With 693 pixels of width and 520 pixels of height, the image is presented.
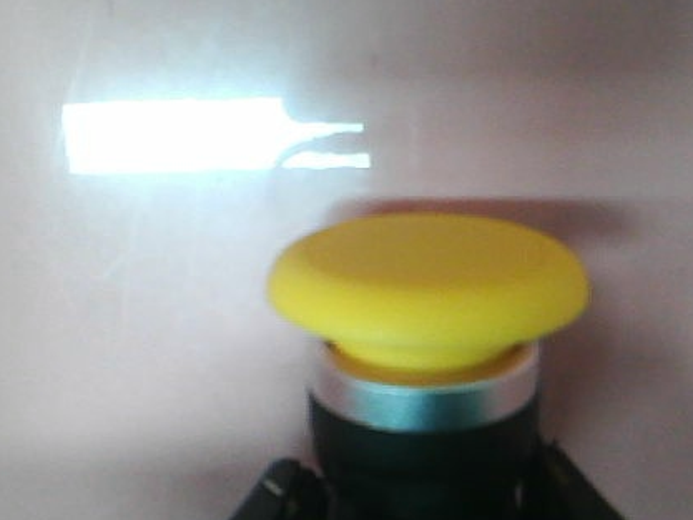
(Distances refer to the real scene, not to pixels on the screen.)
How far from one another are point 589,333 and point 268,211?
54 millimetres

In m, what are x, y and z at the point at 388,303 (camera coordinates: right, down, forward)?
(0.004, 0.005, 0.087)

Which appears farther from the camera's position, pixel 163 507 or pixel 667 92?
pixel 163 507

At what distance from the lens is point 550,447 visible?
0.110 metres

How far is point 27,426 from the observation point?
13.9 centimetres

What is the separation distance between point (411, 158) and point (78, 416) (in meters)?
0.069

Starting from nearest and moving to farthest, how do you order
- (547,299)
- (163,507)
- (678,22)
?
1. (547,299)
2. (678,22)
3. (163,507)

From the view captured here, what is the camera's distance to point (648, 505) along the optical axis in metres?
0.132

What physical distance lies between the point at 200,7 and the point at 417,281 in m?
0.059

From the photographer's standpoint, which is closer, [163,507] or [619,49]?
[619,49]

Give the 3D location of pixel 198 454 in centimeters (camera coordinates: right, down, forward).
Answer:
(-2.5, 3.2, 13.8)

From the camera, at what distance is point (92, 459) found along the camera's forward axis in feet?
0.457

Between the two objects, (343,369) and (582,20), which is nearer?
(343,369)

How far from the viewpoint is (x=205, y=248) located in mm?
130

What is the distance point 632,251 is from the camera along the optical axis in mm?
125

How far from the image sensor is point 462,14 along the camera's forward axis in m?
0.120

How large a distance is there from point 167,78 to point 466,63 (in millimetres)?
44

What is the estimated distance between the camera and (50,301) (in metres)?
0.135

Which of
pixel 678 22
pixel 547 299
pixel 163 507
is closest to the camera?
pixel 547 299

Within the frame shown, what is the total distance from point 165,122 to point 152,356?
0.037 meters

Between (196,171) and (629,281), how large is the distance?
0.069 metres

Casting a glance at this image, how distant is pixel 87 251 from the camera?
0.132m

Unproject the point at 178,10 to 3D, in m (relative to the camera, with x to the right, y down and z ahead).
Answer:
(-0.024, -0.036, 0.124)
